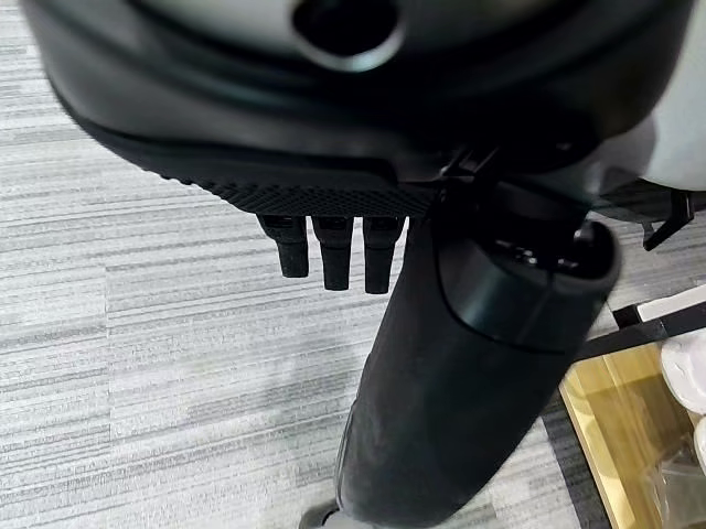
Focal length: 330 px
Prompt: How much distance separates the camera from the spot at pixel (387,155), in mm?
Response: Roughly 58 mm

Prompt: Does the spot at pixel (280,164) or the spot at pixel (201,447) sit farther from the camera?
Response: The spot at pixel (201,447)

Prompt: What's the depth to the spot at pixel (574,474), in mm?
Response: Roughly 561 mm

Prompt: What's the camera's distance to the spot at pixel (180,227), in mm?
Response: Roughly 600 mm

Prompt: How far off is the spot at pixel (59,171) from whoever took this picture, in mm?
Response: Roughly 606 mm

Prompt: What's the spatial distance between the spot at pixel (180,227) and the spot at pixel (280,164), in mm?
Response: Roughly 633 mm

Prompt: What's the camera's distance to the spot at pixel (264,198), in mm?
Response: Roughly 84 mm

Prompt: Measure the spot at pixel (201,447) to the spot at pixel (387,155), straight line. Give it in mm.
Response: Roughly 579 mm

